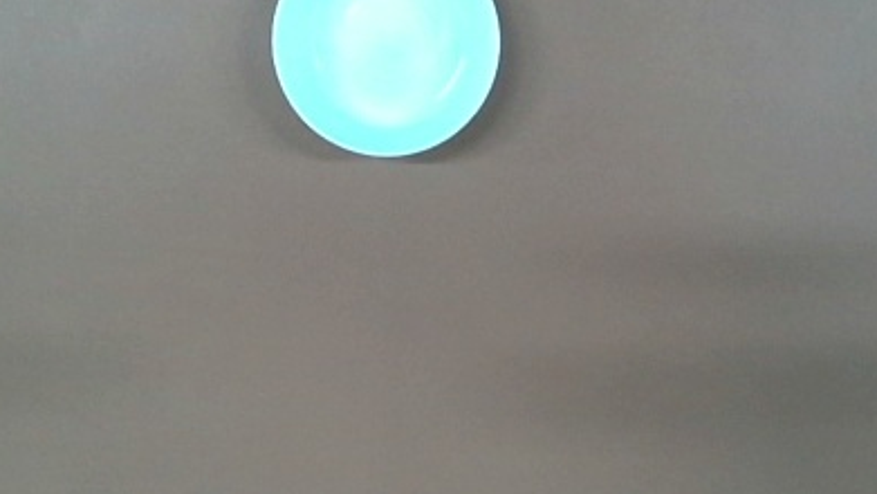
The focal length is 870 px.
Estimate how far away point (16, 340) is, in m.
0.529
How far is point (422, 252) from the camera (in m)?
0.517
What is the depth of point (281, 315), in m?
0.525
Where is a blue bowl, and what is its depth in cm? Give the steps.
Pixel: (384, 43)
Endpoints: (270, 42), (501, 42)
Size in the image = 501 − 270 = 231 px
True size ≈ 12.4 cm
Depth = focal length × true size ÷ size in the image = 870 × 12.4 ÷ 231 = 46.7 cm
